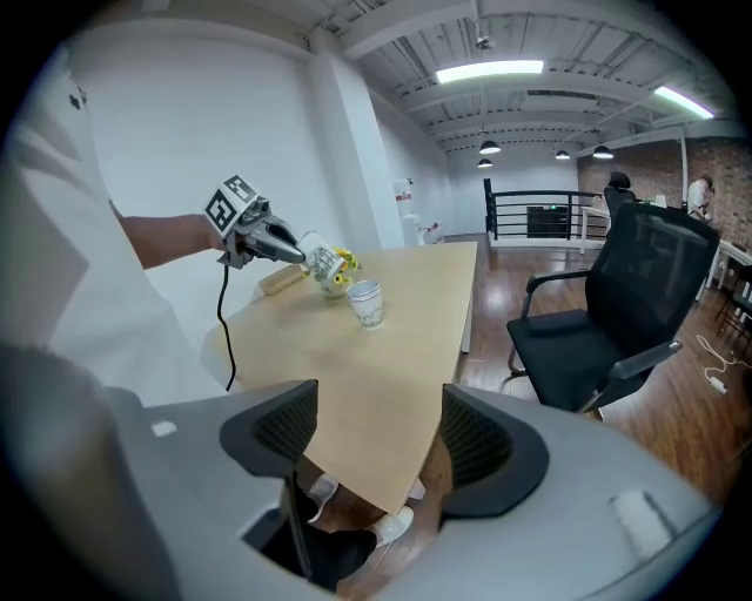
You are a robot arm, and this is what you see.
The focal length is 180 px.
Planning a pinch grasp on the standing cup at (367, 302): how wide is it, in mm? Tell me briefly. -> The width across the standing cup at (367, 302) works out to 66 mm.
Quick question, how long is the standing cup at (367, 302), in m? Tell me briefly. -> Along its longest axis, the standing cup at (367, 302) measures 0.109 m.
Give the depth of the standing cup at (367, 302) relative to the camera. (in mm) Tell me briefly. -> From the lens, the standing cup at (367, 302) is about 370 mm away.
